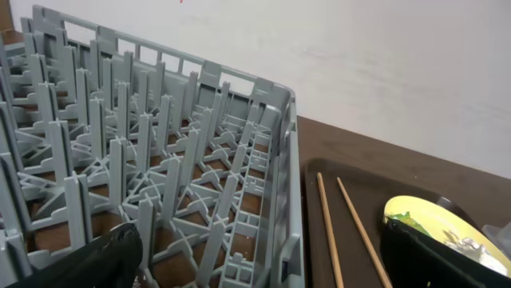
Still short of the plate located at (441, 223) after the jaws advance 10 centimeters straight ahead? yep
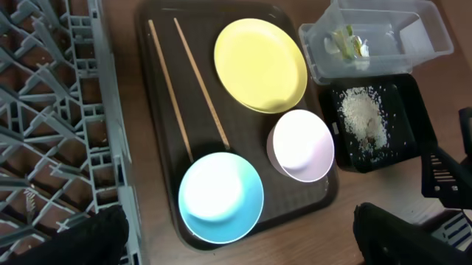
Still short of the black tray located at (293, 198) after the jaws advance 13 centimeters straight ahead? yep
